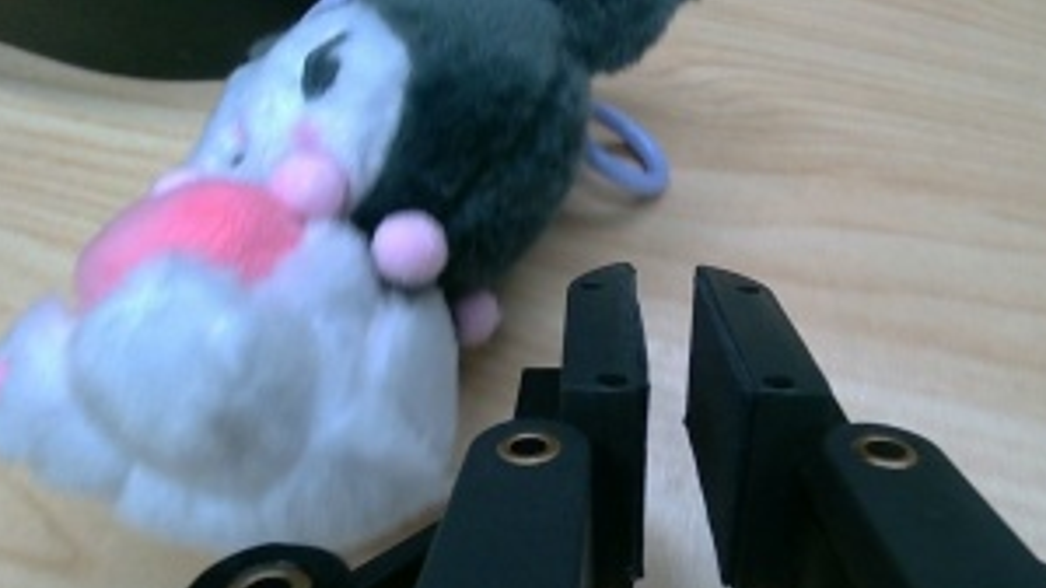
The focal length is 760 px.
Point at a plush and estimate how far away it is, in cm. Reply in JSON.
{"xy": [222, 390], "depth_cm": 7.8}
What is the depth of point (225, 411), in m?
0.08
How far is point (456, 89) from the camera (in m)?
0.11
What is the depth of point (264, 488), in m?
0.09
